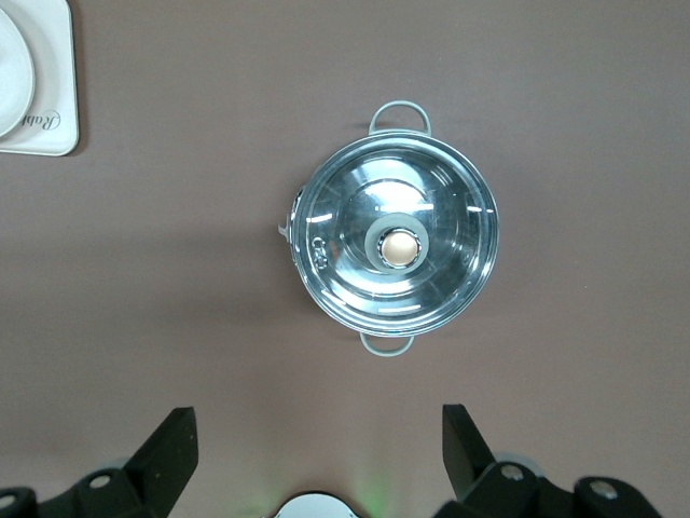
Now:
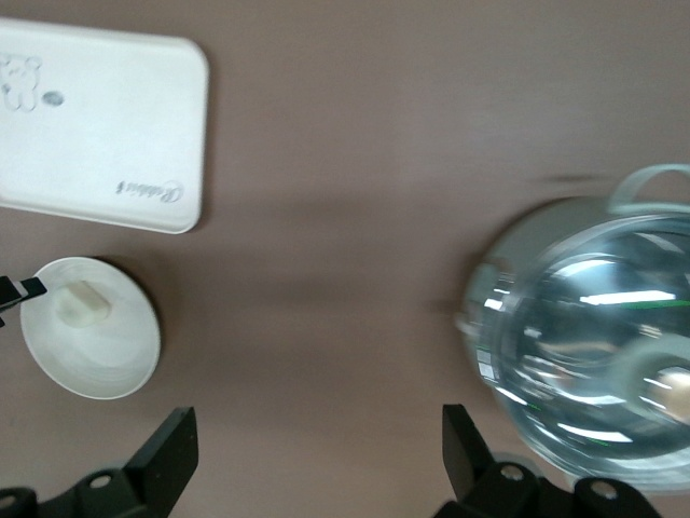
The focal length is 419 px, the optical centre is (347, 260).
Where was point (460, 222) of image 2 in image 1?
[288, 160]
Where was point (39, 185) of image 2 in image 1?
out of view
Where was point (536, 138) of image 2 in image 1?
[338, 94]
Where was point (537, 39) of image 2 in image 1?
[333, 19]
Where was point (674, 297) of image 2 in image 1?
[432, 206]
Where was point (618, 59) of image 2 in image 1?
[390, 36]
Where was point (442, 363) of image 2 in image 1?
[284, 275]
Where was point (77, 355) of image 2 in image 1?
out of view
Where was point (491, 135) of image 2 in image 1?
[305, 91]
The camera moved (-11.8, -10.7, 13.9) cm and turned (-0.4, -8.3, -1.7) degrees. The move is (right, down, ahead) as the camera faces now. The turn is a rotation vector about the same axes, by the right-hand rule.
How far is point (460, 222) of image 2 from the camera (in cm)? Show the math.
Match in image 1: (288, 160)
Lens distortion: small
With the camera's turn undone = (288, 160) rotated by (0.4, 8.3, 1.7) degrees = (352, 157)
Shift in x = 352 - 460 = -108 px
Pixels from centre = 352 - 347 = 5 px
Depth = (focal length * move right - pixels from centre * move ahead) / shift = (419 * (-11.8) - 5 * 13.9) / (-108) = (-4944.2 - 69.5) / (-108) = -5013.7 / (-108) = 46.4 cm
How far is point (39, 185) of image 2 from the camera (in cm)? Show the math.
Match in image 1: out of view, so can't triangulate
Depth by eye: about 53.1 cm
